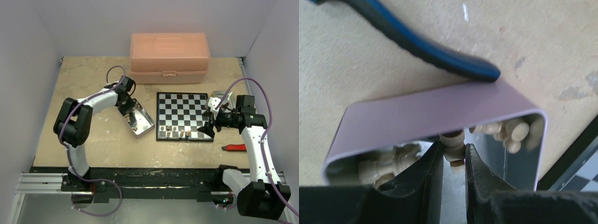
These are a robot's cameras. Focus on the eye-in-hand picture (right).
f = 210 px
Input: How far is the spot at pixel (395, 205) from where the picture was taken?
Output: The camera is 4.4 centimeters from the spot at pixel (395, 205).
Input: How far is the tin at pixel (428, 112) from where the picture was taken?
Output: The camera is 11.5 centimeters from the tin at pixel (428, 112).
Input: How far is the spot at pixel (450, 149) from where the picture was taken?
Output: The camera is 13.1 centimeters from the spot at pixel (450, 149).
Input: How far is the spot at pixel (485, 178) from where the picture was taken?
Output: The camera is 8.1 centimeters from the spot at pixel (485, 178).
